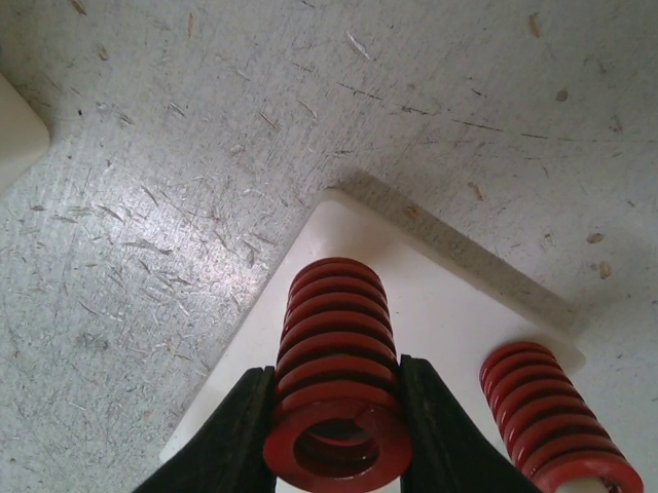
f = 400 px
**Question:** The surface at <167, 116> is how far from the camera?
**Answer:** 14.1 cm

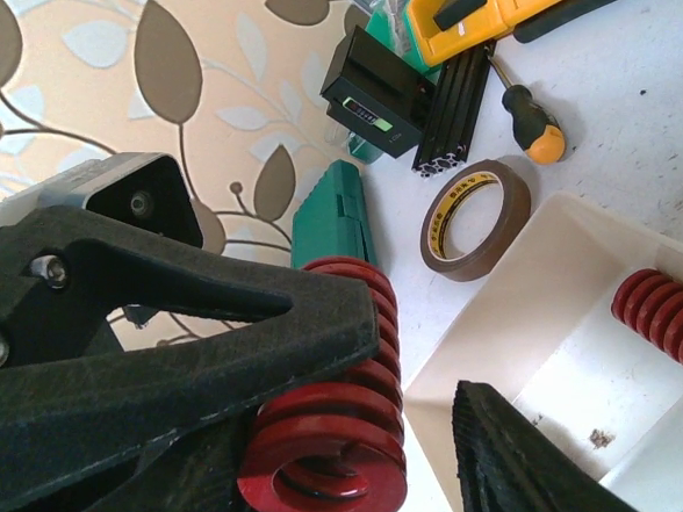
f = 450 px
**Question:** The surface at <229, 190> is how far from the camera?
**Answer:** 61.6 cm

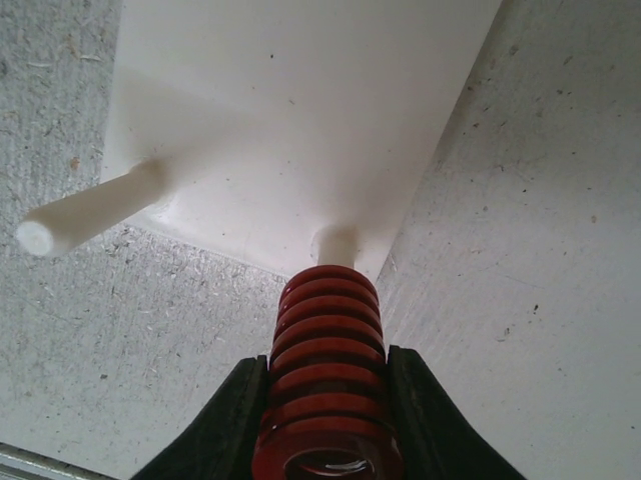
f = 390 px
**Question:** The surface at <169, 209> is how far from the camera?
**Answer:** 16.9 cm

